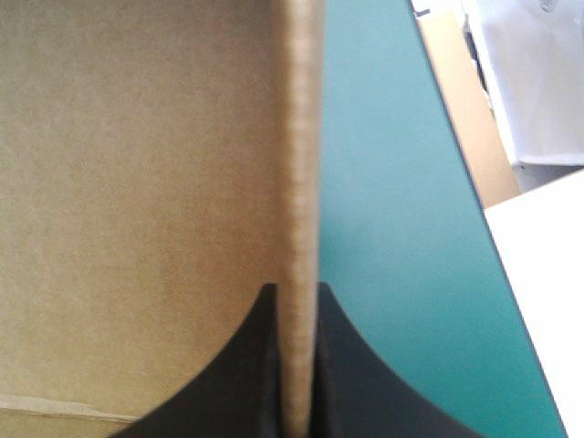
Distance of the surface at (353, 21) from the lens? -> 22.7 cm.
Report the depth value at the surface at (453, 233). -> 23.4 cm.
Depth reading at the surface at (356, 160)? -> 22.9 cm.
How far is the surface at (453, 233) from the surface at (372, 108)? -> 7.7 cm.
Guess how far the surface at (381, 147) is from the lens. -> 23.0 cm.
